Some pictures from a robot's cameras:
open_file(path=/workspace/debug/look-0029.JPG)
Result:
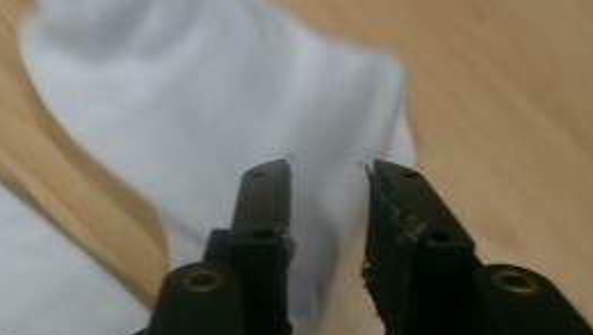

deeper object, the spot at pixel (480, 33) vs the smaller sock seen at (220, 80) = The spot at pixel (480, 33)
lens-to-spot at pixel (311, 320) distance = 0.15 m
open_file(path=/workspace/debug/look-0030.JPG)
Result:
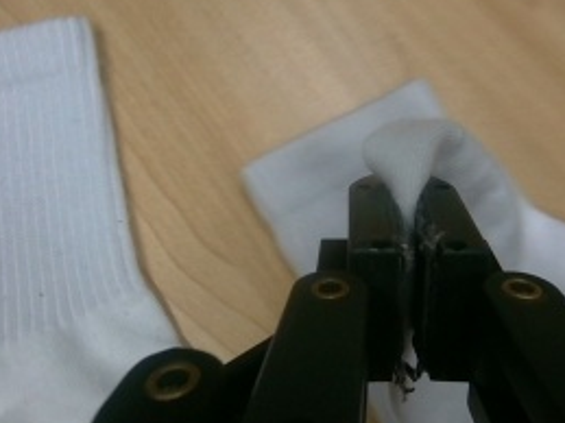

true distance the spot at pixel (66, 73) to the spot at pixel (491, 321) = 0.15 m
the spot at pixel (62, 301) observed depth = 0.15 m
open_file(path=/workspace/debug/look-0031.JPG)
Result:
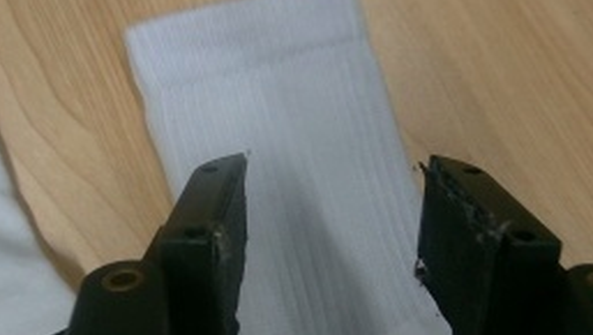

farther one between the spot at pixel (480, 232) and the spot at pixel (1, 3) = The spot at pixel (1, 3)
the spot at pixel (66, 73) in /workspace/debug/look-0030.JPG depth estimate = 0.17 m
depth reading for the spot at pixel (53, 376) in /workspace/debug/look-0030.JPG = 0.14 m
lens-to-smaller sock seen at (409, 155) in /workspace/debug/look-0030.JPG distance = 0.10 m
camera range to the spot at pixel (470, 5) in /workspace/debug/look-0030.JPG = 0.18 m
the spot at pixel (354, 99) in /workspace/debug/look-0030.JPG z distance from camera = 0.17 m
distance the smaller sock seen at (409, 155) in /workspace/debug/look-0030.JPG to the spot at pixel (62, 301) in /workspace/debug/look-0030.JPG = 0.11 m
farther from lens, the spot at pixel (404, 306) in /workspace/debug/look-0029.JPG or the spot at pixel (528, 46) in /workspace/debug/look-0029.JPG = The spot at pixel (528, 46) in /workspace/debug/look-0029.JPG
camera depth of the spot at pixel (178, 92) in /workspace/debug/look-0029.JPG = 0.16 m
